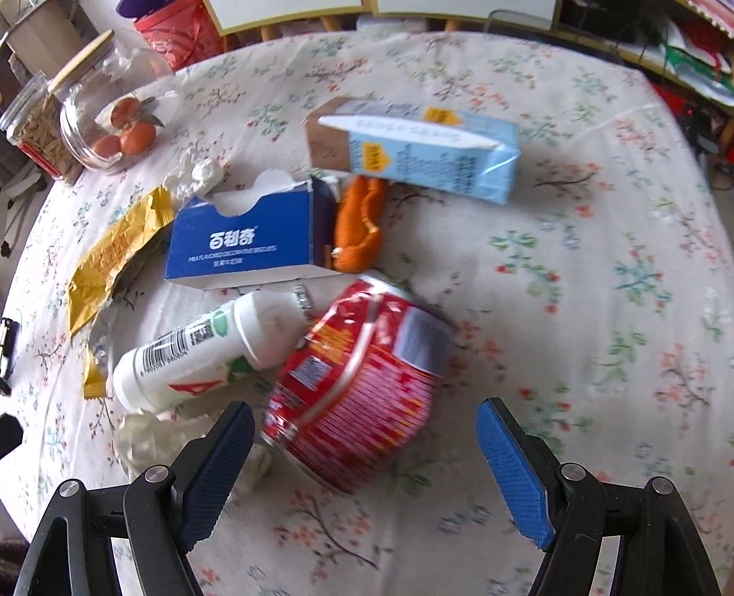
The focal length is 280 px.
What's the z-distance of the surface at 470,215 from the camera? Use a full sentence.
Relative to the camera, the surface at 470,215 sits at a depth of 6.6 in.
does the surface at 228,475 sit closer to the lens than the surface at 489,230 does
yes
For the surface at 588,142 and the surface at 393,495, how much farther from the camera is the first? Use a full sentence.
Taking the surface at 393,495 as the reference, the surface at 588,142 is farther away by 1.7 in.
Can you measure the surface at 228,475 to the surface at 196,96? Use a full sentence.
The surface at 228,475 and the surface at 196,96 sit about 13.1 in from each other.
How much distance separates the camera from the surface at 345,436? Tell me briefly.
The depth of the surface at 345,436 is 4.5 in.
